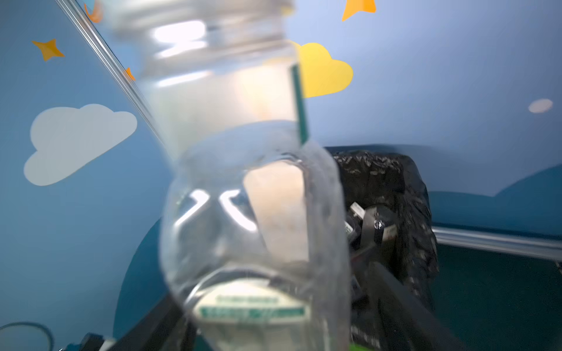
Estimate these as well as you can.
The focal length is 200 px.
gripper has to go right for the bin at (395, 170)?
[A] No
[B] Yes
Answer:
B
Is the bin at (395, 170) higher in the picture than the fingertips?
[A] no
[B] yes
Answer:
B
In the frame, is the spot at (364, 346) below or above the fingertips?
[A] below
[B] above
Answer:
A
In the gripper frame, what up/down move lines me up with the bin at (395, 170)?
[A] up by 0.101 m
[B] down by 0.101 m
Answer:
B
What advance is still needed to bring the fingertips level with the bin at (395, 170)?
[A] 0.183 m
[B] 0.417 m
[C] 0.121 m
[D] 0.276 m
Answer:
D
